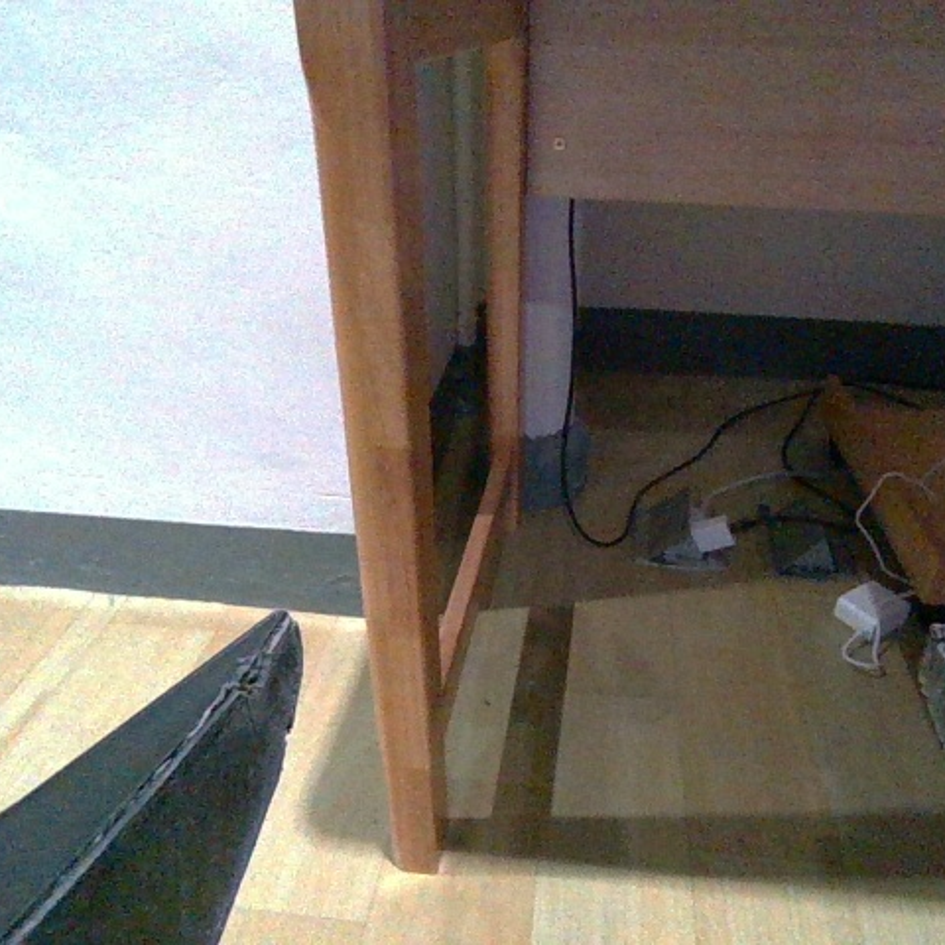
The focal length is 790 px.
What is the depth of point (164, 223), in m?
0.64
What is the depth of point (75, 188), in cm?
63.4
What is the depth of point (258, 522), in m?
0.79
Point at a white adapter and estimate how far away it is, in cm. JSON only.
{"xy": [867, 609], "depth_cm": 90.5}
